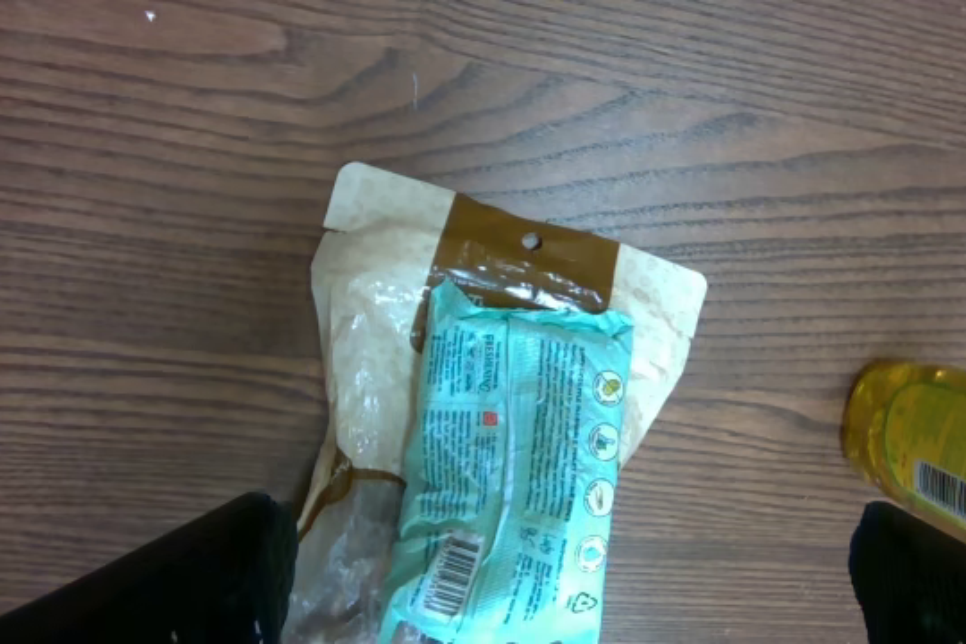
Query: Starting from the current fingertip position, how should the arm move in the gripper frame to reach the teal packet seen at 494,582?
Result: Travel 2.3 centimeters to the left, 9.3 centimeters down and 6.7 centimeters forward.
Query: Find the depth of the bottle seen at 959,440.
Result: Somewhere near 22.2 centimeters.
Query: Left or right: which way must the jaws travel to line up with the bottle seen at 959,440?
Result: Right!
